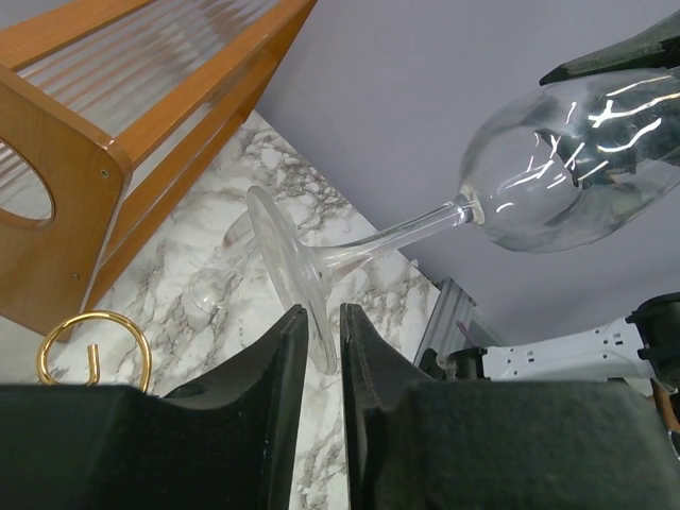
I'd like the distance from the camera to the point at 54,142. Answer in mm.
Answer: Approximately 232 mm.
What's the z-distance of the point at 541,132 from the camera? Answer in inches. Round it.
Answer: Approximately 6 in.
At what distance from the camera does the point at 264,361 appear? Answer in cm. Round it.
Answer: Approximately 9 cm.
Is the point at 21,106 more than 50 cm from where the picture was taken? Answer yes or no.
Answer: No.
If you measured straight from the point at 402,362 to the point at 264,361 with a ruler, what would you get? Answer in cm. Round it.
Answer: Approximately 3 cm.
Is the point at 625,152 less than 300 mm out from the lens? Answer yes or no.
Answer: Yes.
